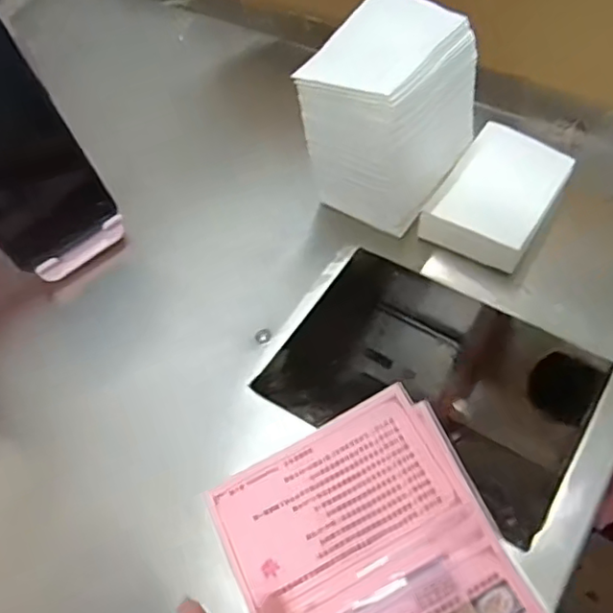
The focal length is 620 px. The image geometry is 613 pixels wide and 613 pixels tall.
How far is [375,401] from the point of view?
1.127ft

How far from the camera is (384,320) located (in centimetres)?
54.2

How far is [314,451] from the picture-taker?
33.9cm

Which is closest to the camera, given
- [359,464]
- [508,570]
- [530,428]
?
[508,570]

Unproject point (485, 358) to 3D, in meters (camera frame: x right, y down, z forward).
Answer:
(0.146, 0.042, 0.500)

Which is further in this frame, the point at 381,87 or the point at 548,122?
the point at 548,122

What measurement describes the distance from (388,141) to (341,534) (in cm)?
22.0

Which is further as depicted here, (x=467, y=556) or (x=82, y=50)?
(x=82, y=50)

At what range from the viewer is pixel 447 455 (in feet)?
1.06

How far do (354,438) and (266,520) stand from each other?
2.45 inches

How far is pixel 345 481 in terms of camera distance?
32.6 centimetres

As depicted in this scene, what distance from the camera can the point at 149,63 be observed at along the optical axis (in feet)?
1.89

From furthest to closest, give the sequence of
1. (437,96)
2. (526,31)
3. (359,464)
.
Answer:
(526,31)
(437,96)
(359,464)

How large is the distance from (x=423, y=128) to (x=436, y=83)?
27mm

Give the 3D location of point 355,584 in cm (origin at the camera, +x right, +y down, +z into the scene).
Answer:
(2.4, 13.4, 30.1)

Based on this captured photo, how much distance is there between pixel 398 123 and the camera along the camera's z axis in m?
0.35

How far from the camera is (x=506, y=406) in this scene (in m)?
0.50

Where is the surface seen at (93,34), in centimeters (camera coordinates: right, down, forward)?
(-20.4, -26.2, 59.4)

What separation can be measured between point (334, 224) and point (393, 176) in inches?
2.89

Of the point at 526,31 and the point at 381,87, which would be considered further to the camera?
the point at 526,31

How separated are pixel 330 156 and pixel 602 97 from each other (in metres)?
0.20

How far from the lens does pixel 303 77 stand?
36.1cm

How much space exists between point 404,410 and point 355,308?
0.691 ft
